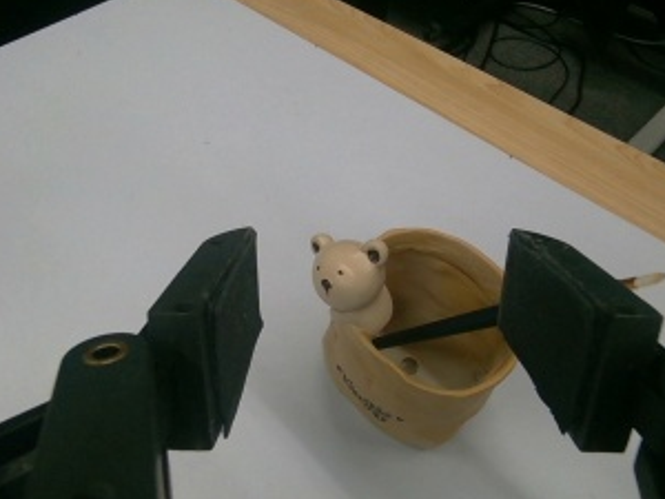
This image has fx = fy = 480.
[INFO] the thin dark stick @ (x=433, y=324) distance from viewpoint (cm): 20.7
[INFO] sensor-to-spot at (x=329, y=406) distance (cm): 24.4
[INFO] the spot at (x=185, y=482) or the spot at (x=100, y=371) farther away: spot at (x=185, y=482)
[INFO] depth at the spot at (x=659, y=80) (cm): 156.4
